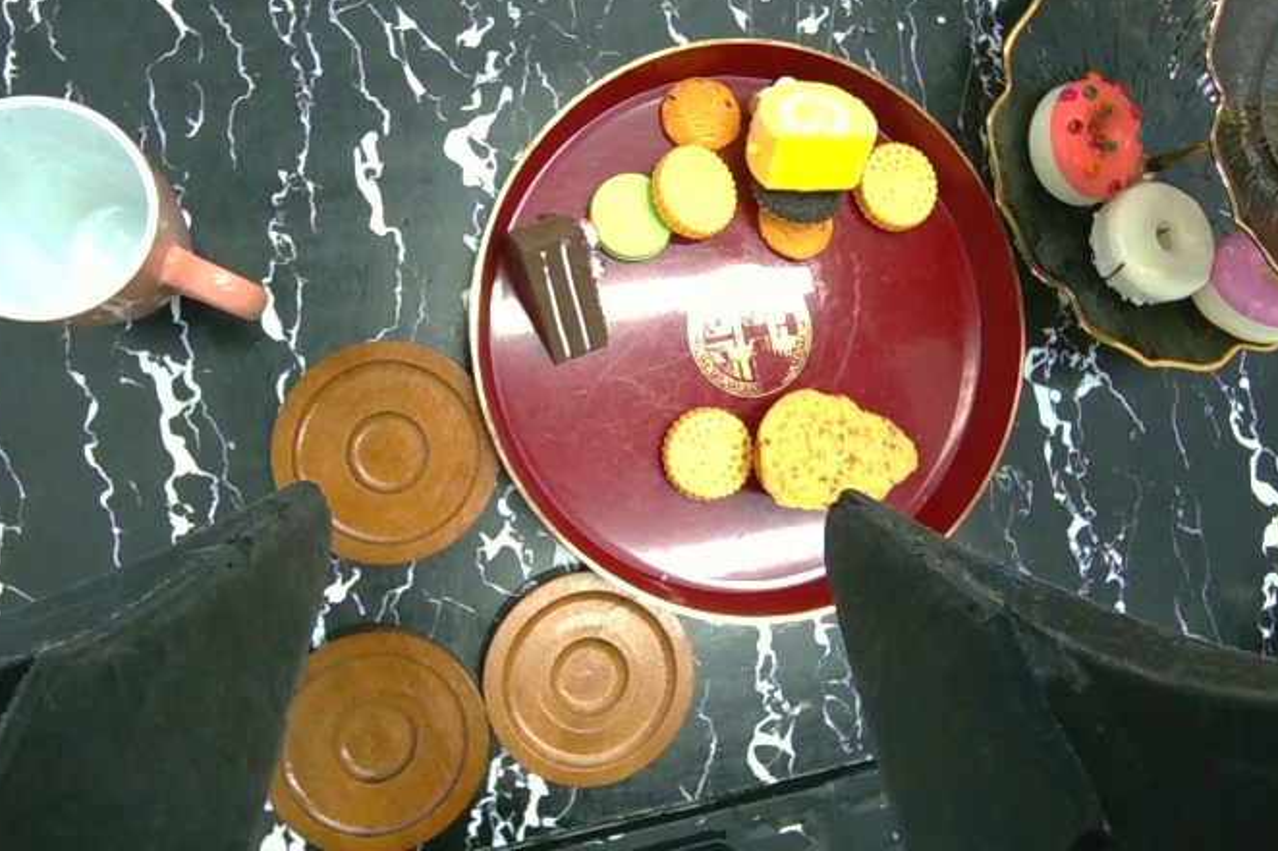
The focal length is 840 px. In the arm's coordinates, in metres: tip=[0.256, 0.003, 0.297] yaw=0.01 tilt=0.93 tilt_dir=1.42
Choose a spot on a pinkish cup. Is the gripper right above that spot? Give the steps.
Pinkish cup: pixel (47, 228)
Spot straight below the gripper: (468, 450)
Gap right in the picture ≈ -0.185 m
Gap up in the picture ≈ 0.099 m
Picture right, in the arm's axes = (cos(yaw), sin(yaw)) = (cos(0.01), sin(0.01)) = (1.000, 0.010)
Picture up, in the arm's axes = (-sin(yaw), cos(yaw)) = (-0.010, 1.000)
Move = gap right · picture right + gap up · picture up = -0.185 · (1.000, 0.010) + 0.099 · (-0.010, 1.000) = (-0.186, 0.097) m
New position = tip + move = (0.256, 0.003) + (-0.186, 0.097) = (0.070, 0.100) m
Distance to move = √((-0.186)² + 0.097²) = 0.210 m
Lined up (within 0.02 m)? 0.210 ≥ 0.02, so no
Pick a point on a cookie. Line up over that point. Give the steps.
Cookie: pixel (701, 107)
Spot straight below the gripper: (468, 450)
Gap right in the picture ≈ 0.122 m
Gap up in the picture ≈ 0.181 m
Picture right, in the arm's axes = (cos(yaw), sin(yaw)) = (cos(0.01), sin(0.01)) = (1.000, 0.010)
Picture up, in the arm's axes = (-sin(yaw), cos(yaw)) = (-0.010, 1.000)
Move = gap right · picture right + gap up · picture up = 0.122 · (1.000, 0.010) + 0.181 · (-0.010, 1.000) = (0.120, 0.182) m
New position = tip + move = (0.256, 0.003) + (0.120, 0.182) = (0.376, 0.185) m
Distance to move = √(0.120² + 0.182²) = 0.218 m
Lined up already (within 0.02 m)? 0.218 ≥ 0.02, so no
